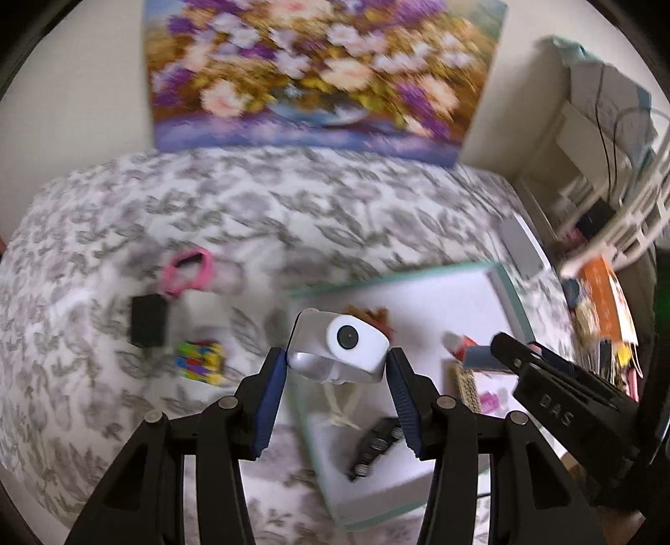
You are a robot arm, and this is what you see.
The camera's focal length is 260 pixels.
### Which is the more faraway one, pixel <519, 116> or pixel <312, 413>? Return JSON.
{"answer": "pixel <519, 116>"}

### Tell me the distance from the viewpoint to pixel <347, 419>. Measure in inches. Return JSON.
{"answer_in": 8.5}

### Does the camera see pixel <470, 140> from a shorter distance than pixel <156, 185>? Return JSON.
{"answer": false}

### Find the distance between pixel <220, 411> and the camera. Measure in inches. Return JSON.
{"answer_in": 2.7}

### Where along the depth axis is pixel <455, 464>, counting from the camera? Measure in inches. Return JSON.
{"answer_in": 1.9}

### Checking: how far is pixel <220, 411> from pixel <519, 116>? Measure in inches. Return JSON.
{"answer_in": 26.9}

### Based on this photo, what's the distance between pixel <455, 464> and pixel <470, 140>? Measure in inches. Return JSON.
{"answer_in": 23.6}

